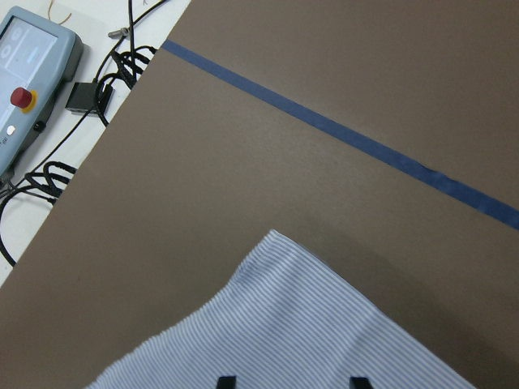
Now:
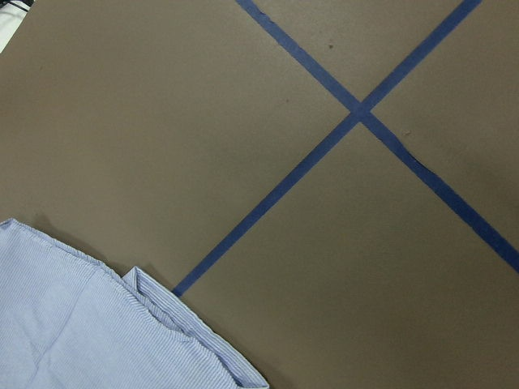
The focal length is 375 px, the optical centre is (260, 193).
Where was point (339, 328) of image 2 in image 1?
out of view
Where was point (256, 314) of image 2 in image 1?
out of view
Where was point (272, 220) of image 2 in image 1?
out of view
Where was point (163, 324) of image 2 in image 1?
out of view
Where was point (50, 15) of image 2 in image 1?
[87, 207]
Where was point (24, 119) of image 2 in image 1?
[57, 359]
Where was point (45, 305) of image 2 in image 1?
out of view
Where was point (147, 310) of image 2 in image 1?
out of view
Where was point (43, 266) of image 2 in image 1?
out of view
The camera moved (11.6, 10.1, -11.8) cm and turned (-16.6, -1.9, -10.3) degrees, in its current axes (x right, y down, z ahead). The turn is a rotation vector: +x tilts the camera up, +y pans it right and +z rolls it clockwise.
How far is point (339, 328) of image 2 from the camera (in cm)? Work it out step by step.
Same point in image 1: out of view, so can't triangulate
Depth ≈ 28.0 cm
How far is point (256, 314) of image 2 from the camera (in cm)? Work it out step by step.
Same point in image 1: out of view, so can't triangulate
Depth ≈ 30.6 cm
